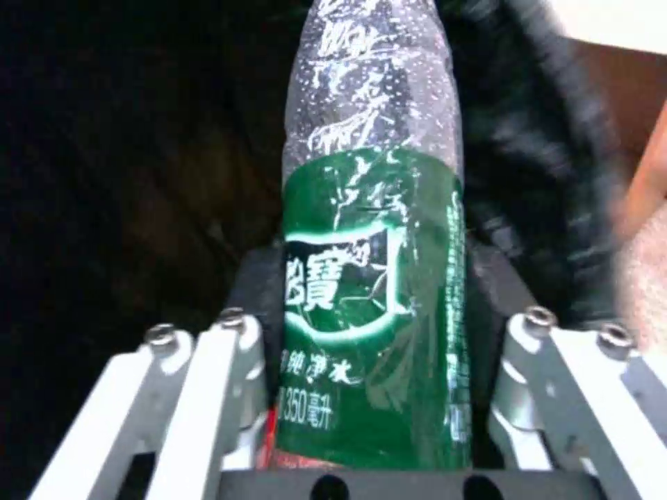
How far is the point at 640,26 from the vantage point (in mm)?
525

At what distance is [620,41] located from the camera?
21.47 inches
